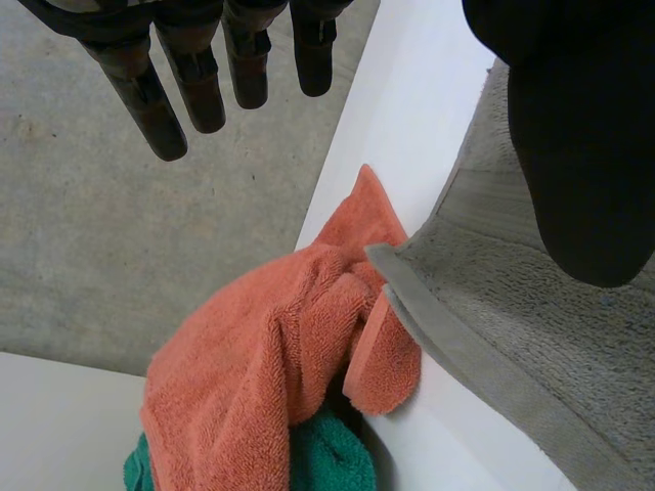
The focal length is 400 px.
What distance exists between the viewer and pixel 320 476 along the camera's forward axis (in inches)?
9.11

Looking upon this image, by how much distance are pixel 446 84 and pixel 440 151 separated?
0.067 meters

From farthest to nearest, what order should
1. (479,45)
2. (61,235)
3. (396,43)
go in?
(61,235) > (396,43) > (479,45)

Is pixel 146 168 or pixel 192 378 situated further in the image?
pixel 146 168

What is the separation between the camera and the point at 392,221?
0.342 m

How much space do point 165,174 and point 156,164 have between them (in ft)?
0.062

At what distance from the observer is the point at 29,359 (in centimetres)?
57.6

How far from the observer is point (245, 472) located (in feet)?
0.714

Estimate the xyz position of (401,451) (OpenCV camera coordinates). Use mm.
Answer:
(46, 127, 250)

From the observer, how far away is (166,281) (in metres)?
0.628

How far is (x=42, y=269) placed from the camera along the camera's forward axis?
0.576 metres

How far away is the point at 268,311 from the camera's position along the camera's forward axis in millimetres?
267

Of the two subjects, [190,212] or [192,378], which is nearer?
[192,378]

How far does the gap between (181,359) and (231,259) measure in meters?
0.318

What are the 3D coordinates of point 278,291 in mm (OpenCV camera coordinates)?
(-43, 36, 347)

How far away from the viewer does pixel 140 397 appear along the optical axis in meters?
0.589

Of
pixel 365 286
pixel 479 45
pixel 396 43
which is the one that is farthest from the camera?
pixel 396 43

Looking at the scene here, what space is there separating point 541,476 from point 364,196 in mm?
288

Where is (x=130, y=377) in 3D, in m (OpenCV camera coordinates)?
(-0.307, 0.201, 0.619)

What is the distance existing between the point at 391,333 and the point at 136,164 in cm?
49.6

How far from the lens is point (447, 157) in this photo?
30.1 centimetres

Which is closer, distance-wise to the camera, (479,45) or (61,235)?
(479,45)

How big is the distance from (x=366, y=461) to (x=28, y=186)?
58.0 centimetres
